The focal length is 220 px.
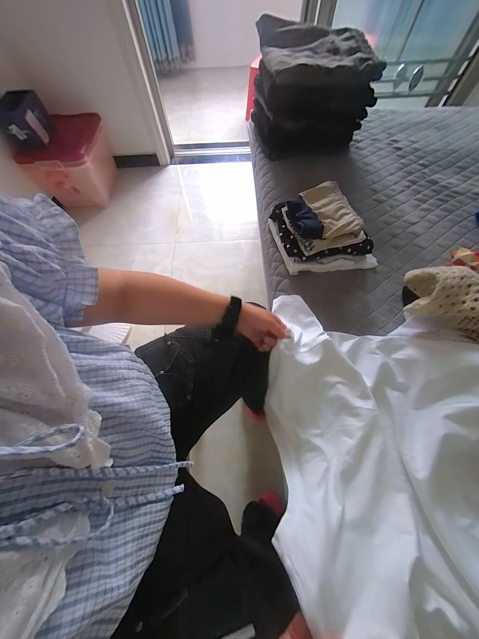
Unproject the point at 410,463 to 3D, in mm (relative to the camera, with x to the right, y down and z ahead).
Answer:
(304, 255, 387)

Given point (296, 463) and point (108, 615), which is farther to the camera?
point (296, 463)

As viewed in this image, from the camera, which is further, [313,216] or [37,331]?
[313,216]

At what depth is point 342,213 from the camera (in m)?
0.55

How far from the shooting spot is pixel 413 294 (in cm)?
53.7

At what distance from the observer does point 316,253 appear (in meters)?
0.55

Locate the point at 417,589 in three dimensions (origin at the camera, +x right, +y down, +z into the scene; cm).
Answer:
(24.9, 37.8, 30.5)

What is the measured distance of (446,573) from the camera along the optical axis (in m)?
0.33

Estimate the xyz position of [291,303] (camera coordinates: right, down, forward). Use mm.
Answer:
(126, -39, 532)

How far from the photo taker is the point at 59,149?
1.29m

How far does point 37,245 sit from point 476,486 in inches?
27.60

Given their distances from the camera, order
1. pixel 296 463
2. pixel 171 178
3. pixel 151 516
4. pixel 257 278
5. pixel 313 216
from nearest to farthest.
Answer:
pixel 151 516 → pixel 296 463 → pixel 313 216 → pixel 257 278 → pixel 171 178

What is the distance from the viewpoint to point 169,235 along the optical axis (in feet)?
4.51

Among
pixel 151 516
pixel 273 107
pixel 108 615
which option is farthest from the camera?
pixel 273 107

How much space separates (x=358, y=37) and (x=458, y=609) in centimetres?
134.8

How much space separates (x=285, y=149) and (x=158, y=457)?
0.98 metres

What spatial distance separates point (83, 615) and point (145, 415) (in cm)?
12.8

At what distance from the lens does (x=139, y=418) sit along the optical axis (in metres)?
0.22

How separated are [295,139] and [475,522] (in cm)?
106.0

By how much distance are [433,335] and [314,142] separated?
0.74 m

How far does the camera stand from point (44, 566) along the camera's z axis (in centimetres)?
14.0

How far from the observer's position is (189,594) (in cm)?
29.3

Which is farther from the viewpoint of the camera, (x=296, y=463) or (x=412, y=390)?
(x=412, y=390)
